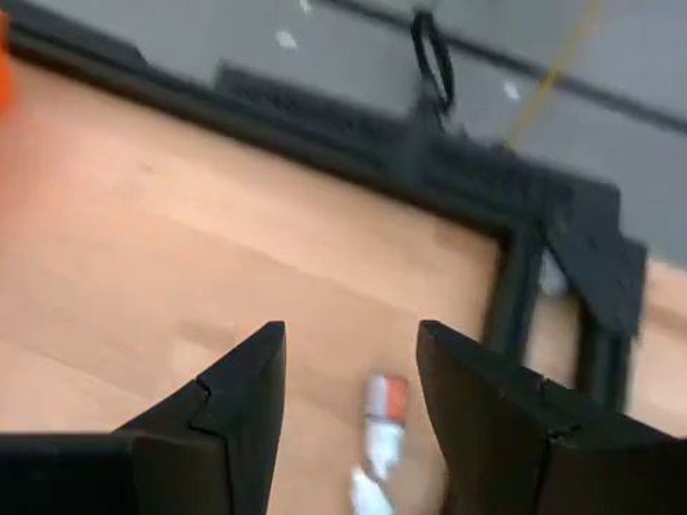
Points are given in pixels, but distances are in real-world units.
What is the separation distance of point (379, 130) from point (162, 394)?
0.191 metres

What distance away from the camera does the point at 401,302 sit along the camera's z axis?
0.263 m

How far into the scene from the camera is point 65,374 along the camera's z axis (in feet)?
0.714

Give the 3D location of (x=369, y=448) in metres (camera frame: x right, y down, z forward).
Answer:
(0.013, 0.095, 0.232)

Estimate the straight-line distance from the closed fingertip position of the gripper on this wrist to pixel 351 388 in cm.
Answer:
14.1

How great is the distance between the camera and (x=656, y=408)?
26.3 cm

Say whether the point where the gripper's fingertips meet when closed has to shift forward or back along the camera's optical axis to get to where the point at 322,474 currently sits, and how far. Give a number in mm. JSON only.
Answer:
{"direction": "forward", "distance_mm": 115}

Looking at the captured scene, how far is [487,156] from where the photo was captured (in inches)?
11.34

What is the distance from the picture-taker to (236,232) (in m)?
0.261

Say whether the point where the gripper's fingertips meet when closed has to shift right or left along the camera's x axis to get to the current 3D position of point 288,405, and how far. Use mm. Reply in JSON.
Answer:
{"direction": "left", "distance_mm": 30}

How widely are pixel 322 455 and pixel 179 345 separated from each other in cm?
9.1

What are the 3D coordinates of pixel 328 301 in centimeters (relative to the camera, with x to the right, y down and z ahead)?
(-0.9, 2.4, 25.6)

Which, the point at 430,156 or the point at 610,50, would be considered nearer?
the point at 430,156

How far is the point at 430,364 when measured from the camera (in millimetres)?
99

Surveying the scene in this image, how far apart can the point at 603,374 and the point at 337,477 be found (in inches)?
5.84

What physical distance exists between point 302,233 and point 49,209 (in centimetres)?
14.3

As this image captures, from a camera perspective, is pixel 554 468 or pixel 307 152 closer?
pixel 554 468

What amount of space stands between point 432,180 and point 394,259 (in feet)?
0.165

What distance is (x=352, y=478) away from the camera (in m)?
0.225

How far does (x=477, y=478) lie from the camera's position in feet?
0.260

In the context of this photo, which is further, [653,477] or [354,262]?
[354,262]

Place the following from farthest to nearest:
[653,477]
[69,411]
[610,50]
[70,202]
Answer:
[610,50] → [70,202] → [69,411] → [653,477]

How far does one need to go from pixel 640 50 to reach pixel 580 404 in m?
1.407

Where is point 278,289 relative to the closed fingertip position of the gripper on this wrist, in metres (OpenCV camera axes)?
(-0.038, -0.001, 0.144)

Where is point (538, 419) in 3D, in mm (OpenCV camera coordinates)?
(26, 22, 63)

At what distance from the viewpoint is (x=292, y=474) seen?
0.222 metres

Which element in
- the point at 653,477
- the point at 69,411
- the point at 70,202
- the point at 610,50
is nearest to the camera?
the point at 653,477
